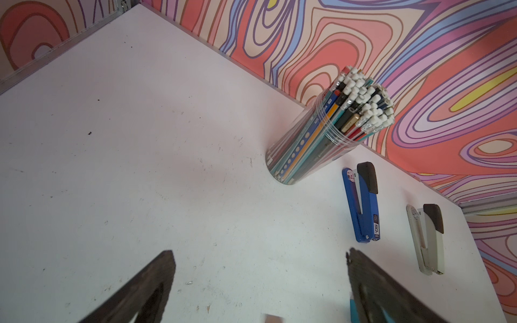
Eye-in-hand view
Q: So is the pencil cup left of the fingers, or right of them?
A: right
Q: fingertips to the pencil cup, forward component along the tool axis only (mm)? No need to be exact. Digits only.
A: 165
